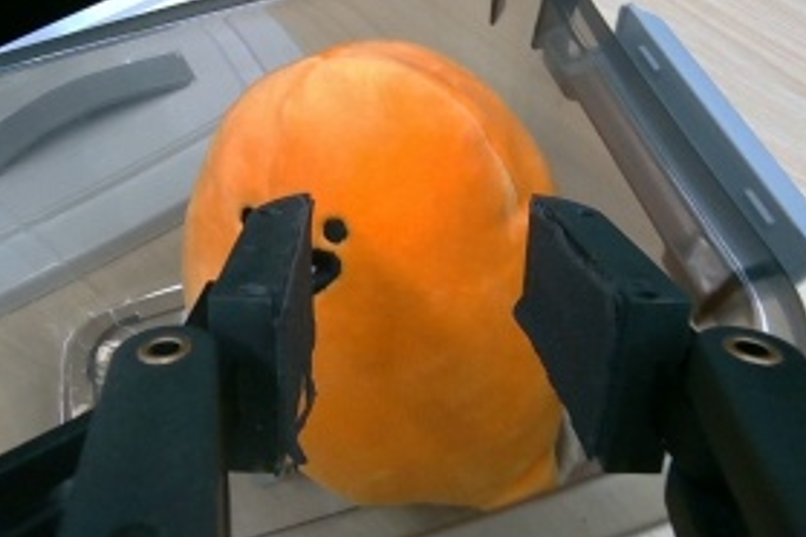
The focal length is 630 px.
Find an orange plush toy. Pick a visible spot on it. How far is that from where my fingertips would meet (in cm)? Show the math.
Where the fingertips would meet: at (415, 238), depth ≈ 11.2 cm
Orange plush toy: at (374, 128), depth ≈ 14.3 cm
Ahead = object depth - fingertip depth = 14.3 - 11.2 = 3.1 cm
Right of the fingertips ≈ -0.7 cm
Down from the fingertips ≈ -2.3 cm
Straight-line distance = √(ahead² + right² + down²) = √(3.1² + (-0.7)² + (-2.3)²) = 3.9 cm
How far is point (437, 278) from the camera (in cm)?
14.2
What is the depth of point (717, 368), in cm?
6.5
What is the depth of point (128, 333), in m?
0.28
